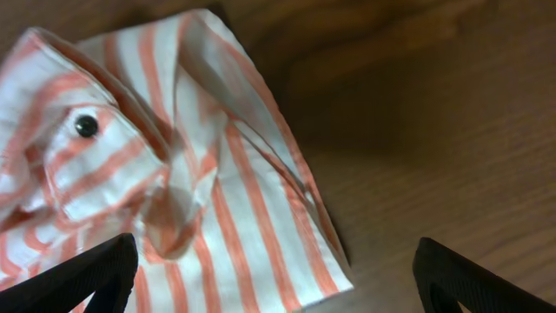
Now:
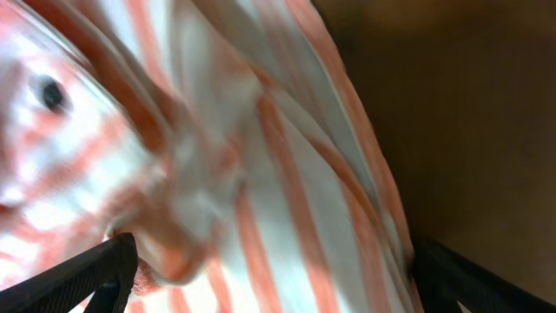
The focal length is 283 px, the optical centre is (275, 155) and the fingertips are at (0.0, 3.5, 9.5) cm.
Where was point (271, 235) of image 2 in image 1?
[234, 212]
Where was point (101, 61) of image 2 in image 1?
[123, 103]
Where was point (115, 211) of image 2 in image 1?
[130, 204]
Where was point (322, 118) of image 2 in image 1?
[267, 139]
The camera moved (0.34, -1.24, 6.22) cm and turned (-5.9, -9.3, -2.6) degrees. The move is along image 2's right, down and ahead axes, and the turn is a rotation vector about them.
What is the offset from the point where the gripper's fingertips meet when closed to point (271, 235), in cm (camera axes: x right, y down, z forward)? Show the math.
Same point in image 1: (234, 212)
Lens distortion: small
Without the rotation = (234, 212) rotated by (5.9, 9.3, 2.6) degrees = (279, 181)
Shift in y = 181 − 235 = -54 px
Pixels from centre = 181 − 155 = 26 px
Depth = (focal length × move down − pixels from centre × move ahead) / shift = (283 × (-1.24) − 26 × 6.22) / (-54) = (-350.92 − 161.72) / (-54) = -512.64 / (-54) = 9.5 cm
Right of the camera = (x − centre x) × depth / focal length = (271 − 275) × 9.5 / 283 = -0.1 cm
Down from the camera = (y − centre y) × depth / focal length = (235 − 155) × 9.5 / 283 = 2.7 cm
From the fingertips = (right, down, depth) − fingertips = (-0.1, 2.7, 9.5) − (0.0, 3.5, 9.5) = (-0.1, -0.8, 0.0) cm
Is that point where the fingertips would close? yes
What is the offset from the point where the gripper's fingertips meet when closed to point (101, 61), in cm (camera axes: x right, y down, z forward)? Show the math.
Same point in image 1: (123, 103)
Lens distortion: small
Without the rotation = (123, 103) rotated by (5.9, 9.3, 2.6) degrees = (178, 71)
Shift in x = 178 − 101 = 77 px
Pixels from centre = 178 − 275 = -97 px
Depth = (focal length × move right − pixels from centre × move ahead) / shift = (283 × 0.34 − (-97) × 6.22) / 77 = (96.22 − (-603.34)) / 77 = 699.56 / 77 = 9.1 cm
Right of the camera = (x − centre x) × depth / focal length = (101 − 275) × 9.1 / 283 = -5.6 cm
Down from the camera = (y − centre y) × depth / focal length = (61 − 155) × 9.1 / 283 = -3.0 cm
From the fingertips = (right, down, depth) − fingertips = (-5.6, -3.0, 9.1) − (0.0, 3.5, 9.5) = (-5.6, -6.5, -0.4) cm
Is that point where the fingertips would close? no
